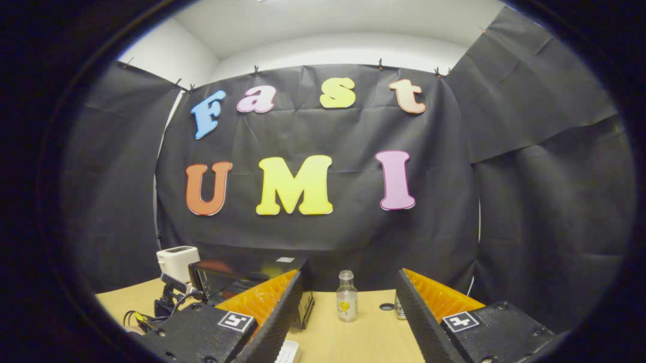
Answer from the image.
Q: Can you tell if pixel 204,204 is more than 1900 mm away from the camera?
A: no
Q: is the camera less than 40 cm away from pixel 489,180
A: no
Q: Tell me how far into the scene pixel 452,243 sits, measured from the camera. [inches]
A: 27.9 in
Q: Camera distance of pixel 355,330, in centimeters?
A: 38.3 cm
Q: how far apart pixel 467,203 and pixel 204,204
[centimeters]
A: 130.7 cm
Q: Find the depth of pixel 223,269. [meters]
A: 0.447 m
